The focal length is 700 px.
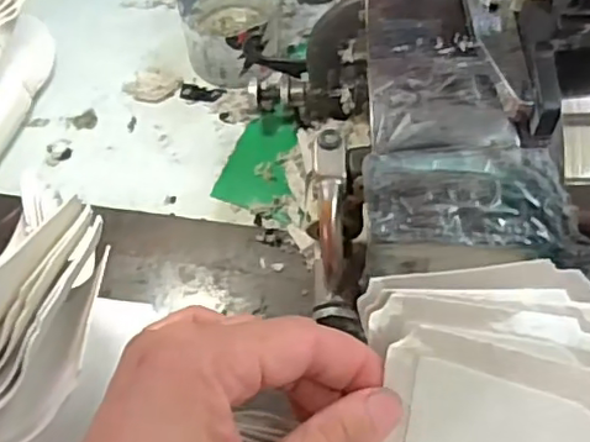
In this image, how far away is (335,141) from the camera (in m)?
0.305

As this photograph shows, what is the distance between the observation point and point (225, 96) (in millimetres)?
476

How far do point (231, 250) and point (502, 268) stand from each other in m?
0.211

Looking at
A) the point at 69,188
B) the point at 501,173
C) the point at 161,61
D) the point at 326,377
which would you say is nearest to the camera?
the point at 326,377

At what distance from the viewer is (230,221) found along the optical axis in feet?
1.421

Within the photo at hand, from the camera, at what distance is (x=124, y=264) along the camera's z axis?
0.416 m

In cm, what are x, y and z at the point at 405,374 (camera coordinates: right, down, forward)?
(3.5, 4.9, 22.5)

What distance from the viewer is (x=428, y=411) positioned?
22.7 cm

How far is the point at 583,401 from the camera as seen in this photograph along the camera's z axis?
0.721 ft

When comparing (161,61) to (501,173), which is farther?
(161,61)

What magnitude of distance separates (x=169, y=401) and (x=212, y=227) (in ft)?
0.822

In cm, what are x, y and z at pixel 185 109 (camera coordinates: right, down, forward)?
(-7.5, -7.7, 47.7)

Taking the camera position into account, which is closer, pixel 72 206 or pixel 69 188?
pixel 72 206

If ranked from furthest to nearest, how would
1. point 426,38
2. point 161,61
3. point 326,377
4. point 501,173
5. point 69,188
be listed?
point 161,61 → point 69,188 → point 426,38 → point 501,173 → point 326,377

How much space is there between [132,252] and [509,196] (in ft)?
0.761

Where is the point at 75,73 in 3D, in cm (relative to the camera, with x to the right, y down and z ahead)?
(-15.8, -10.6, 49.9)

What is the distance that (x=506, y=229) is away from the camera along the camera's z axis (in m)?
0.284

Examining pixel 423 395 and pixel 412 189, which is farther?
pixel 412 189

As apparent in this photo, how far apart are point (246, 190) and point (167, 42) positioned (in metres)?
0.143

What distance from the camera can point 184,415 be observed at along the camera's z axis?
0.608 feet

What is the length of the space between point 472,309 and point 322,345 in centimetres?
5.6

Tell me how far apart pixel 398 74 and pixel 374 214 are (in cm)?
6.4

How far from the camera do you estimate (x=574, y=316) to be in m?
0.237
